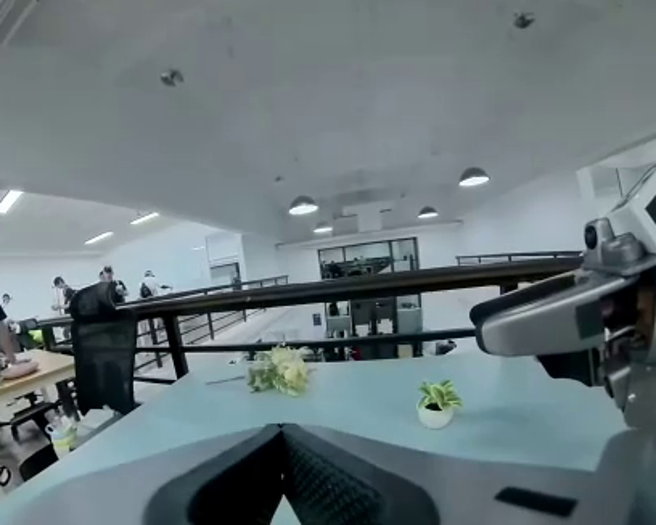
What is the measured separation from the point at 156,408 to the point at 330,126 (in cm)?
446.5

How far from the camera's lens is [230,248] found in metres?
5.362

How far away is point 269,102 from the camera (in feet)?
10.308

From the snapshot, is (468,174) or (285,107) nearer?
(285,107)

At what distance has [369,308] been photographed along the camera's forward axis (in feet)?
26.270

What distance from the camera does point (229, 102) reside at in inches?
114.99

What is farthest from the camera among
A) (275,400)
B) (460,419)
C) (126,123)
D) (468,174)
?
(468,174)

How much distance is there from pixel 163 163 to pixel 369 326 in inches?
283.39

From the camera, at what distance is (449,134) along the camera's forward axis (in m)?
4.375

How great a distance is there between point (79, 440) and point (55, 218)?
17.594 ft

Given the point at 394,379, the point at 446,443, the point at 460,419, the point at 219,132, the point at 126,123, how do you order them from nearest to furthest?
the point at 446,443 < the point at 460,419 < the point at 394,379 < the point at 126,123 < the point at 219,132

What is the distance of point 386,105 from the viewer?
362.8cm

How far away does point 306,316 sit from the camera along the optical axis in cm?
754.3

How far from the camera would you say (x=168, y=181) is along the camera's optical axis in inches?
111.38

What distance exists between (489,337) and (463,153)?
6.039m

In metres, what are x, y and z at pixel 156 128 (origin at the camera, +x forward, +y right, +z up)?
(2.425, -2.010, 1.774)

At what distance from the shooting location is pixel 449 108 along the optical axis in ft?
12.079

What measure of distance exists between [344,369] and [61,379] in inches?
56.52

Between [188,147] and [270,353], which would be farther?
[188,147]

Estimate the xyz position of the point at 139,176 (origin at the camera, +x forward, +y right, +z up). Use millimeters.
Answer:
(2330, -2171, 1126)

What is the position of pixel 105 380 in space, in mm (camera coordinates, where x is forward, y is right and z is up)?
(709, -974, -503)

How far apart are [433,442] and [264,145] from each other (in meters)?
4.623
